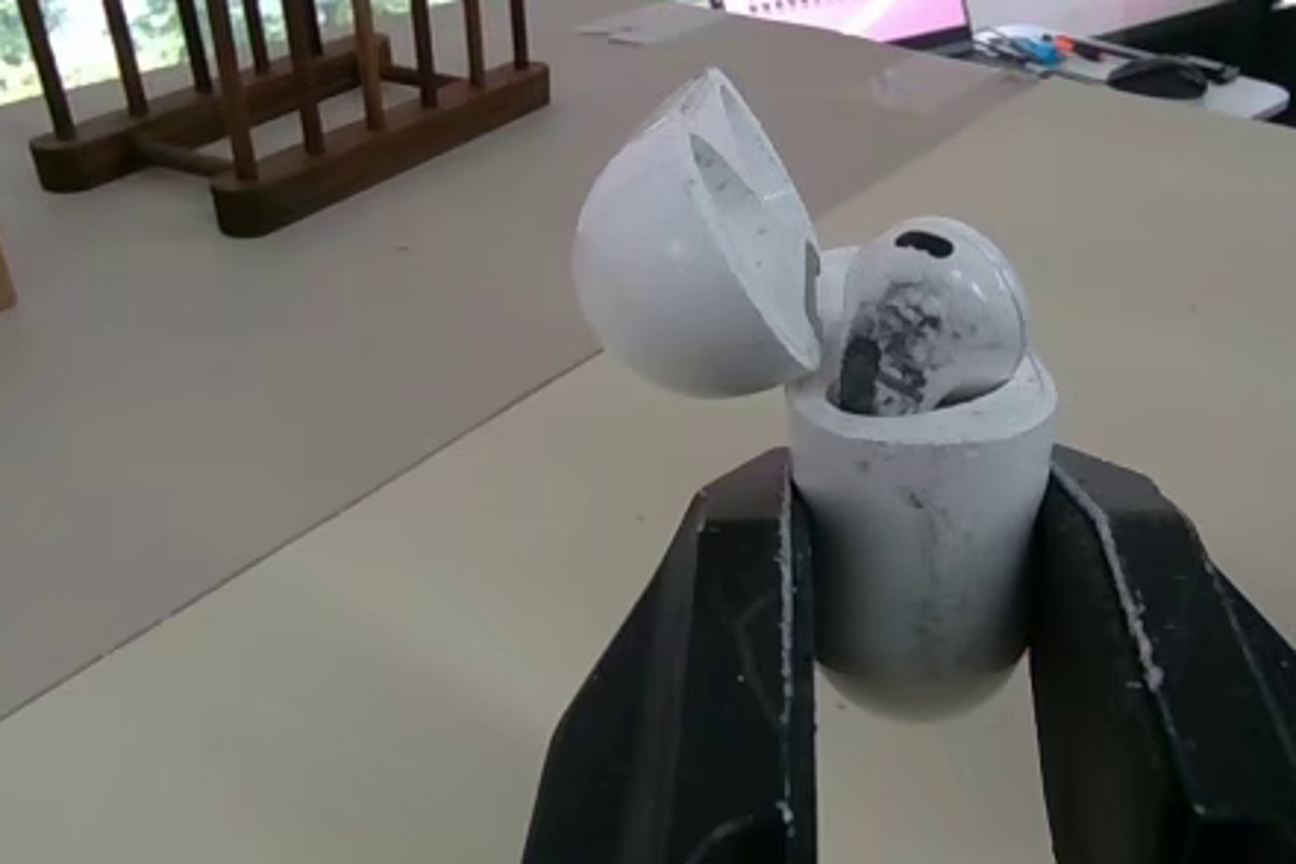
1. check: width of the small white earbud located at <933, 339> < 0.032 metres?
yes
